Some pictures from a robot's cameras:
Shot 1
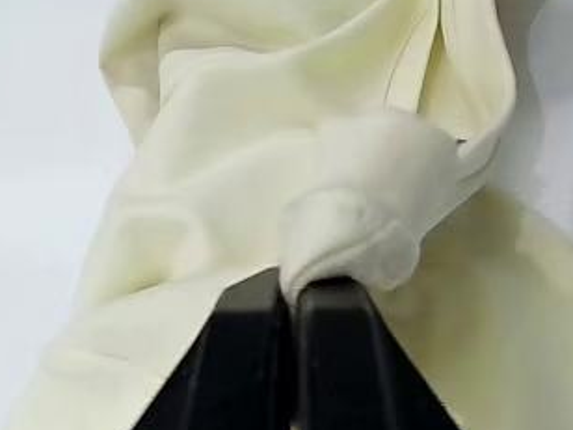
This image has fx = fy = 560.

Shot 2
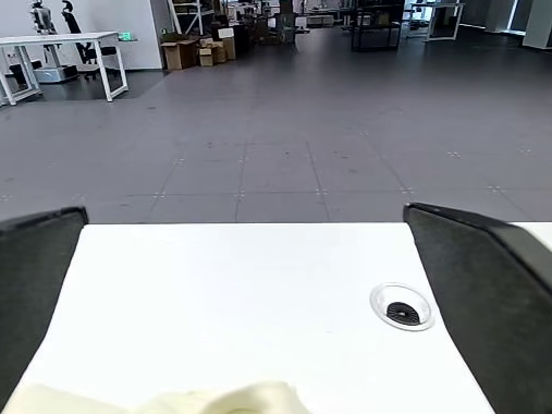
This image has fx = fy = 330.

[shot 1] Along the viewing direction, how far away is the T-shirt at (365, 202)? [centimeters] The camera is 8.7 cm from the T-shirt at (365, 202).
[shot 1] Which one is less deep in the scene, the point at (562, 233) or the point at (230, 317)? The point at (230, 317) sits closer.
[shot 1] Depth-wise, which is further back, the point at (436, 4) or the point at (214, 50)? I'd go with the point at (214, 50).
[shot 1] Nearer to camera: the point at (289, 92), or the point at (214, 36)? The closer one is the point at (289, 92).
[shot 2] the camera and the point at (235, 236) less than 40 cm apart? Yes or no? No
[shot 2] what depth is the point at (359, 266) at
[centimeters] The depth is 41.4 cm.
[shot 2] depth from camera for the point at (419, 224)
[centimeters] Estimated at 9.1 cm.
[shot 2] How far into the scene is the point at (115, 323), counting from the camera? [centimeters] The point at (115, 323) sits about 34.9 cm away.
